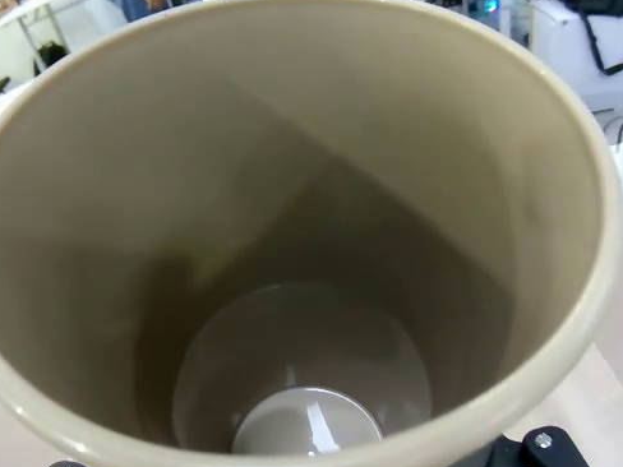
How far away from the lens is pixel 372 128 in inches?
4.37

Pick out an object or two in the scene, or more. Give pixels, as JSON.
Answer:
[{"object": "tumbler", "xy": [290, 243]}]

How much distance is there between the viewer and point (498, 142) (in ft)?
0.296

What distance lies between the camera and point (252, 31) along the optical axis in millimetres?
101

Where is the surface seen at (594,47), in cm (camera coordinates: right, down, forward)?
(121.9, -77.4, 161.1)

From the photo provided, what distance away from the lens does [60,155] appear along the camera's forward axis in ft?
0.283

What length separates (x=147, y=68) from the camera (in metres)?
0.096

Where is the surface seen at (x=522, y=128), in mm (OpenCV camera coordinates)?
(42, -20, 83)

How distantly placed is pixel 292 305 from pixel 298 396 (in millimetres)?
32

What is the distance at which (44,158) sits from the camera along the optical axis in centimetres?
8.3

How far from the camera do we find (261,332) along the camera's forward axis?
0.446ft

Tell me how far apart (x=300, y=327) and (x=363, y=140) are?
58 mm

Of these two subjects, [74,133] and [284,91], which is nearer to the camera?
[74,133]

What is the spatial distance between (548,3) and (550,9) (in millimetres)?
79

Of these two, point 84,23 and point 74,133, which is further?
point 84,23

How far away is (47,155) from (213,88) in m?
0.042

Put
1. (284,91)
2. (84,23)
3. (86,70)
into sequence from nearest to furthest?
(86,70), (284,91), (84,23)

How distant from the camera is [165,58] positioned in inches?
3.83
